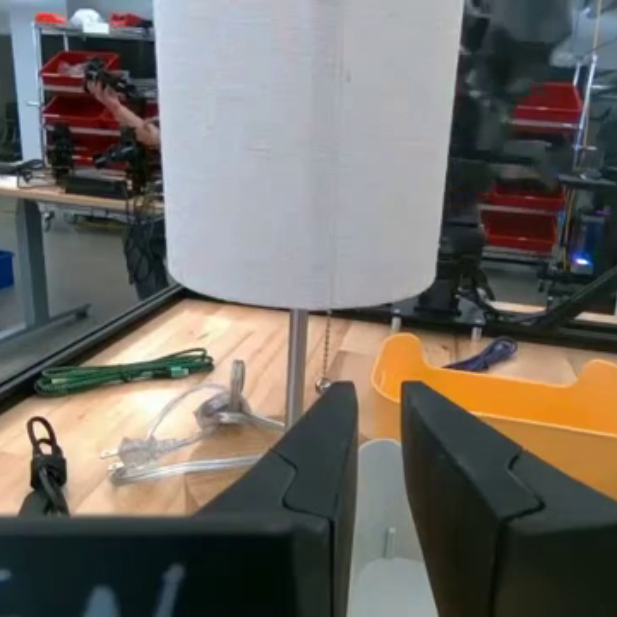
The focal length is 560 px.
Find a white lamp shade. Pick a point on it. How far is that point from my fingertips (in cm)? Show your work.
Where the fingertips would meet: pixel (381, 410), depth ≈ 11.0 cm
White lamp shade: pixel (309, 83), depth ≈ 22.7 cm
Forward = object depth − fingertip depth = 22.7 − 11.0 = 11.7 cm
Right of the fingertips ≈ -1.9 cm
Down from the fingertips ≈ -11.4 cm
Total distance = √(forward² + right² + down²) = √(11.7² + (-1.9)² + (-11.4)²) = 16.4 cm
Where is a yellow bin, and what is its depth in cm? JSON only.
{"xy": [593, 448], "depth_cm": 35.6}
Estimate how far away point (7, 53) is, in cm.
474.8
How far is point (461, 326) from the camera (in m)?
0.753
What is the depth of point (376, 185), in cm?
25.4
